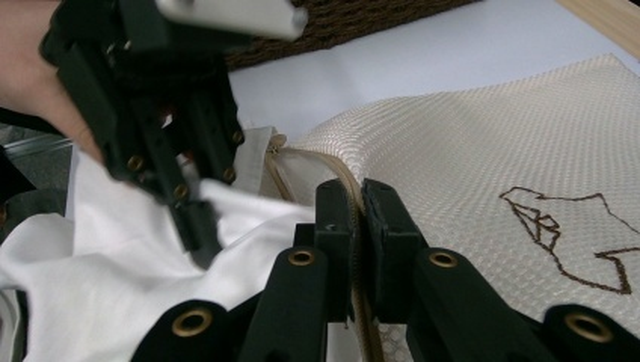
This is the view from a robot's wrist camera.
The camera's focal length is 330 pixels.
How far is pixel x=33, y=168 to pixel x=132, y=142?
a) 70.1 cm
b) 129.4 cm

b)

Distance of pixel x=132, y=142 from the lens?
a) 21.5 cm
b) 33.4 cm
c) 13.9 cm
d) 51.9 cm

c)

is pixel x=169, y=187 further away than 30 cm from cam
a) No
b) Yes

a)

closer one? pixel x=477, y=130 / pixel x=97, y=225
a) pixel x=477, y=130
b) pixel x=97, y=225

b)

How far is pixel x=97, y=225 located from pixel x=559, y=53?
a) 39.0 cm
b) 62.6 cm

a)

